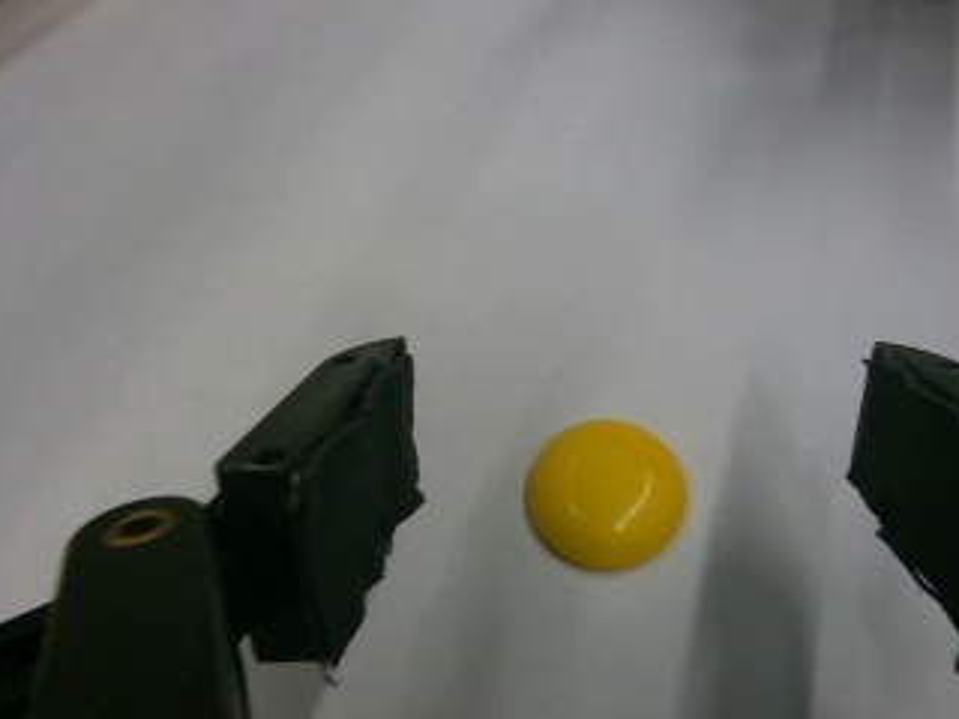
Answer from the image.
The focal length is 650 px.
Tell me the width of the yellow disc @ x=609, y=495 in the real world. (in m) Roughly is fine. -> Approx. 0.03 m
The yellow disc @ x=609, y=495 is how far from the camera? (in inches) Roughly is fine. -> Approx. 5 in
